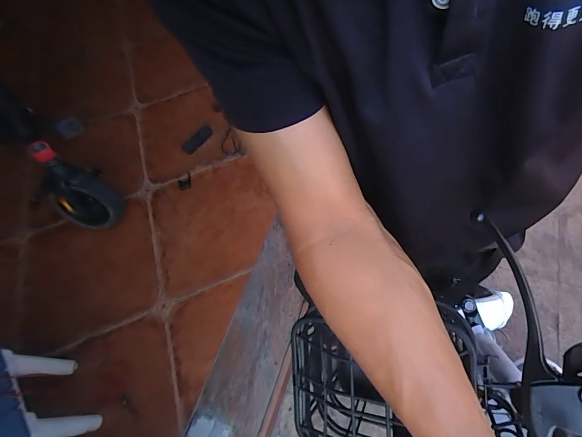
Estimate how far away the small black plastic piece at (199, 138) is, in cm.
141.1
